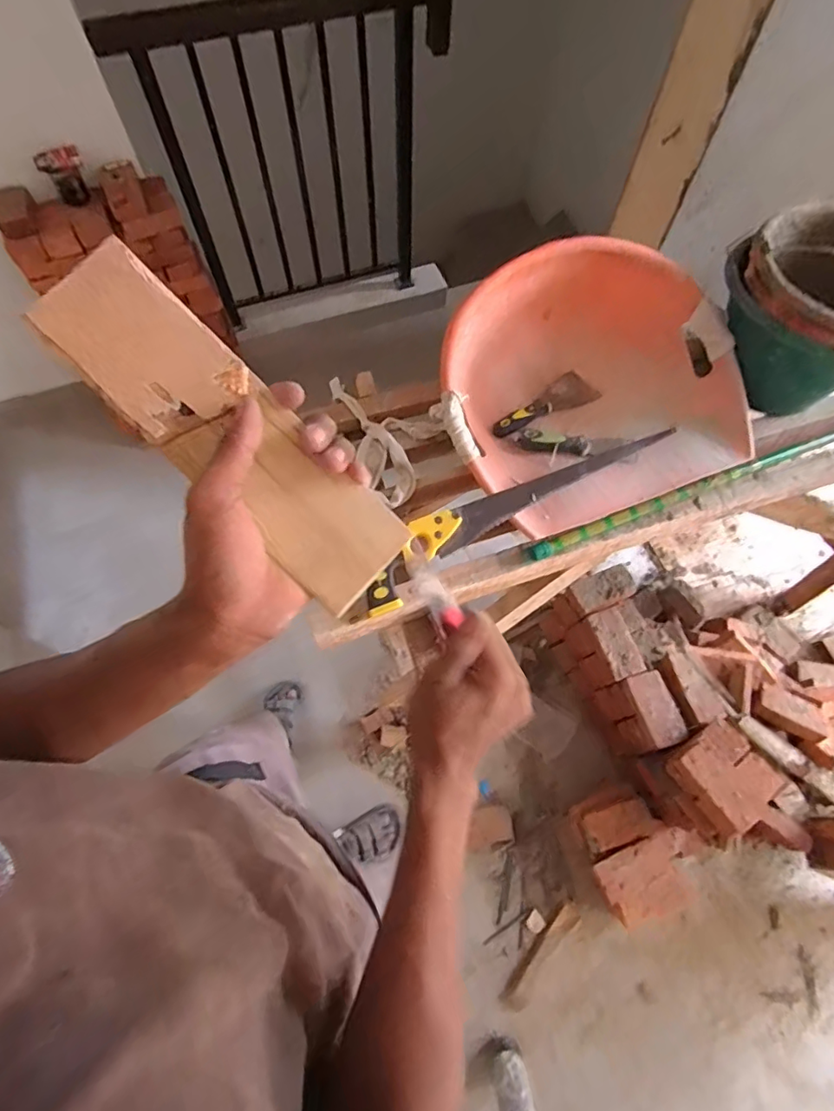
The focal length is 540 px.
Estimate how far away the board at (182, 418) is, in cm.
29.9
